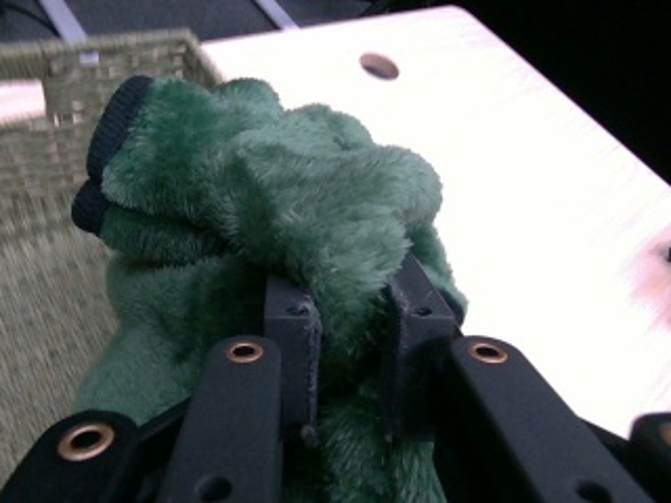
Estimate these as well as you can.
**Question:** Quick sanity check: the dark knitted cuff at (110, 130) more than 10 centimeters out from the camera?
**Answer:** yep

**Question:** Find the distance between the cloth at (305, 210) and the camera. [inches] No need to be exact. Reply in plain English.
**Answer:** Along the camera's viewing axis, the cloth at (305, 210) is 4 inches out.

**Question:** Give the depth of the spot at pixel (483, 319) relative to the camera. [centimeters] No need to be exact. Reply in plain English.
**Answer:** The spot at pixel (483, 319) appears at a camera distance of 38 centimeters.

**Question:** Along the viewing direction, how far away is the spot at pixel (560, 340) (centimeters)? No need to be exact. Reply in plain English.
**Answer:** Looking through the camera, the spot at pixel (560, 340) is about 39 centimeters away.

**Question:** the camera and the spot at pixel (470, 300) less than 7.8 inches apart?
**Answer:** nope

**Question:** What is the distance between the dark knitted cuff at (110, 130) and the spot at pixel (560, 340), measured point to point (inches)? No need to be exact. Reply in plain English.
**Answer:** The direct distance between the dark knitted cuff at (110, 130) and the spot at pixel (560, 340) works out to 15 inches.

